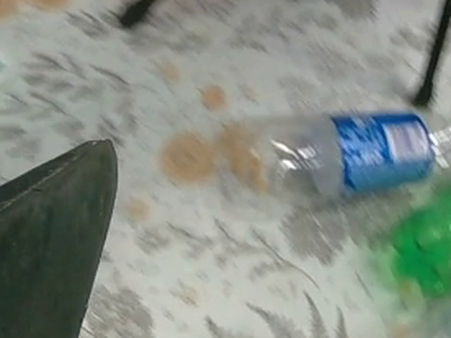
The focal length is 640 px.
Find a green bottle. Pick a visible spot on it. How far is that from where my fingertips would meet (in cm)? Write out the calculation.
Where the fingertips would meet: at (303, 158), depth ≈ 14.9 cm
Green bottle: at (443, 247), depth ≈ 44.0 cm
Forward = object depth − fingertip depth = 44.0 − 14.9 = 29.1 cm
Right of the fingertips ≈ 9.4 cm
Down from the fingertips ≈ 9.6 cm
Total distance = √(forward² + right² + down²) = √(29.1² + 9.4² + 9.6²) = 32.1 cm
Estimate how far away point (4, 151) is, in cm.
41.1
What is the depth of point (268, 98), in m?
0.508
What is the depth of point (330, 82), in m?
0.540
